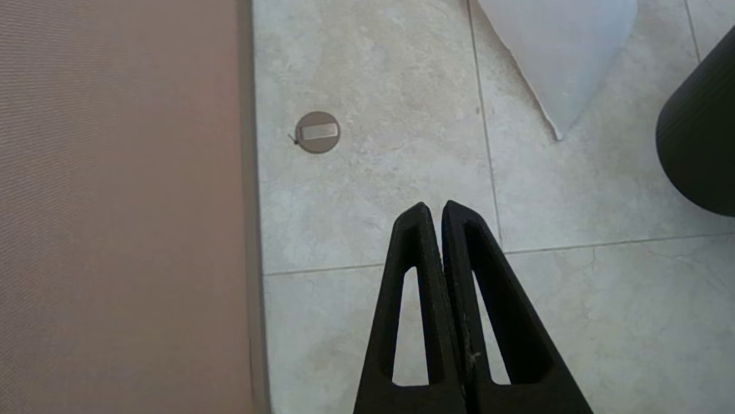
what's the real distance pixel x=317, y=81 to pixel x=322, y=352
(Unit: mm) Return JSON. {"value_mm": 355}
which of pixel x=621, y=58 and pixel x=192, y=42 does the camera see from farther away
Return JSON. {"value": "pixel x=621, y=58"}
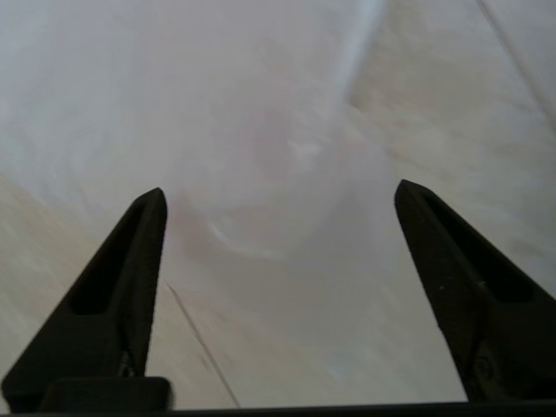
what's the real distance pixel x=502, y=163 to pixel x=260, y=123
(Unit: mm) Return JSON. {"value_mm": 195}
